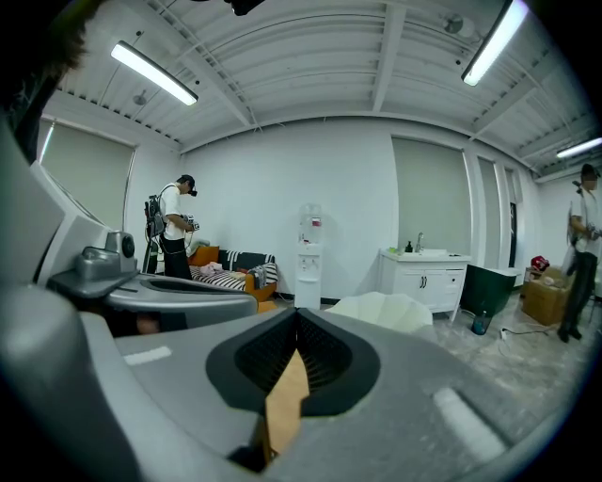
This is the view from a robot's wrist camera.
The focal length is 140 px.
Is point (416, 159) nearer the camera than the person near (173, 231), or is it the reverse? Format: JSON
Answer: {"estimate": "person near (173, 231)"}
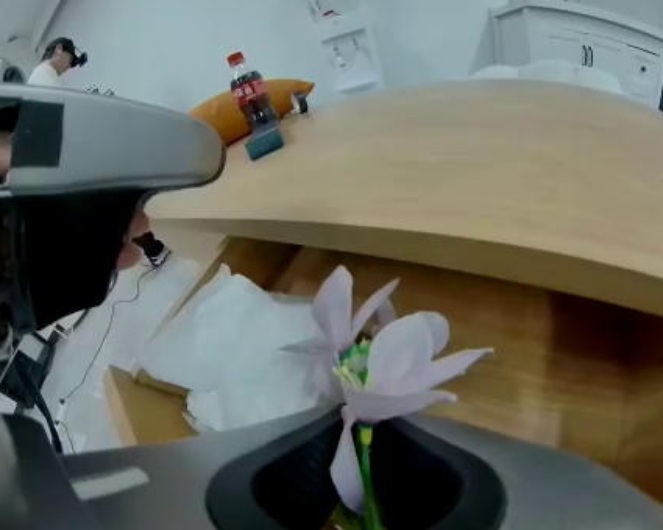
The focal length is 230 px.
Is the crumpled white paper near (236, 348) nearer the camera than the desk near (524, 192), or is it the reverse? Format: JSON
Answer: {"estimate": "desk"}
